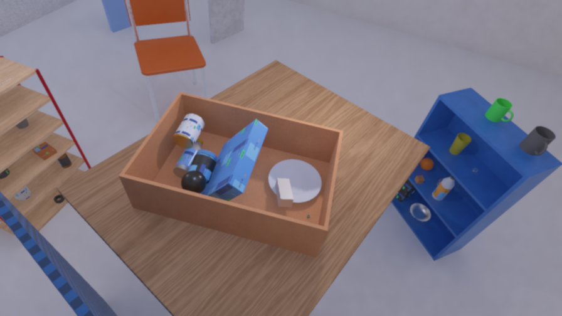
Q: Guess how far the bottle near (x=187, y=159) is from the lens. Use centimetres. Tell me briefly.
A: The camera depth at the bottle near (x=187, y=159) is 111.3 cm.
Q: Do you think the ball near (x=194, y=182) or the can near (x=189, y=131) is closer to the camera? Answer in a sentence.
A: Of the ball near (x=194, y=182) and the can near (x=189, y=131), the shallower in depth is the ball.
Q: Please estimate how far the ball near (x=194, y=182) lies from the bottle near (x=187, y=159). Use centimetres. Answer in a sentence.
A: distance from the ball near (x=194, y=182) to the bottle near (x=187, y=159) is roughly 19.3 cm
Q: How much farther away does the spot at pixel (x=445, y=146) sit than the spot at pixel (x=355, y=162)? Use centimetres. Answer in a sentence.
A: The camera's distance to the spot at pixel (x=445, y=146) is greater than its distance to the spot at pixel (x=355, y=162) by 56.7 cm.
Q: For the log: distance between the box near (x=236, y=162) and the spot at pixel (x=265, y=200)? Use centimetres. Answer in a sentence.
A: Measured in 3D, the distance from the box near (x=236, y=162) to the spot at pixel (x=265, y=200) is 21.1 cm.
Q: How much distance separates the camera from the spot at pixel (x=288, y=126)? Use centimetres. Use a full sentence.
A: The camera's distance to the spot at pixel (x=288, y=126) comes out to 116.2 cm.
